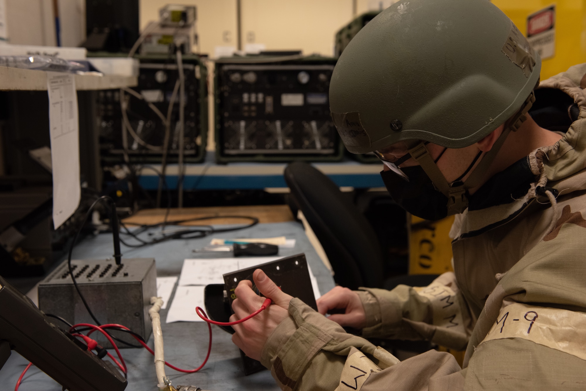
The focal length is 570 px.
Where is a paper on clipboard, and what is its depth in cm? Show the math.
Pixel: (63, 144)
Opposite edges: (62, 73), (65, 219)
Size in pixels = sqrt((65 - 62)**2 + (219 - 73)**2) = 146 px
Actual size ~ 29.0 cm
Distance = focal length * actual size / size in pixels = 570 * 29.0 / 146 = 113.2 cm
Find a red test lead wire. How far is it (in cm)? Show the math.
Pixel: (153, 352)
Opposite edges: (90, 331), (207, 358)
Size in pixels = sqrt((207 - 90)**2 + (358 - 331)**2) = 120 px
Actual size ~ 19.2 cm
Distance = focal length * actual size / size in pixels = 570 * 19.2 / 120 = 91.2 cm
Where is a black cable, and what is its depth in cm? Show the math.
Pixel: (183, 232)
Opposite edges: (121, 239), (257, 220)
Size in pixels = sqrt((257 - 121)**2 + (239 - 220)**2) = 137 px
Actual size ~ 38.6 cm
Distance = focal length * actual size / size in pixels = 570 * 38.6 / 137 = 160.6 cm
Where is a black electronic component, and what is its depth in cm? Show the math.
Pixel: (274, 110)
Opposite edges: (216, 100), (330, 118)
Size in pixels = sqrt((330 - 216)**2 + (118 - 100)**2) = 115 px
Actual size ~ 40.5 cm
Distance = focal length * actual size / size in pixels = 570 * 40.5 / 115 = 200.7 cm
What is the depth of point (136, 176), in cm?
190.8
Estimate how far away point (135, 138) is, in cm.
194.6
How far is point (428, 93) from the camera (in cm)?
89.4
